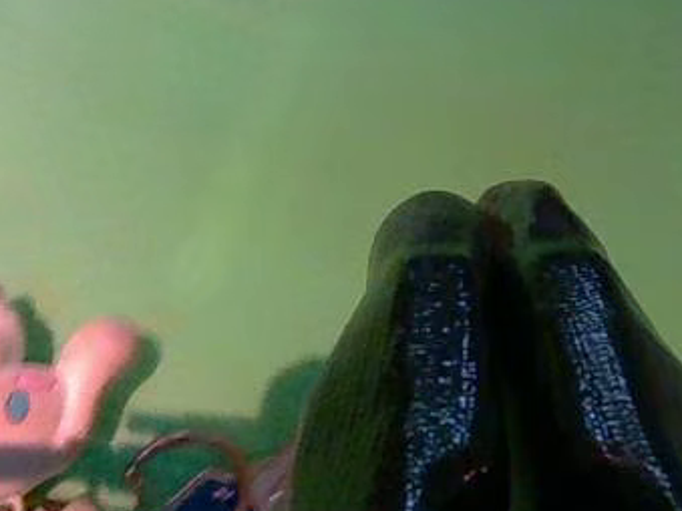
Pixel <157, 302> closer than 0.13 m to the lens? No
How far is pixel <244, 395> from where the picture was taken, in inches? 6.5 in
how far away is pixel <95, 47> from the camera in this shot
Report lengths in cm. 19.2 cm
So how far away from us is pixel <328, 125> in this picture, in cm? 20.1 cm
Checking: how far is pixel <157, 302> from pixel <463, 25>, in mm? 123 mm
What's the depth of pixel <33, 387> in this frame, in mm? 141 mm
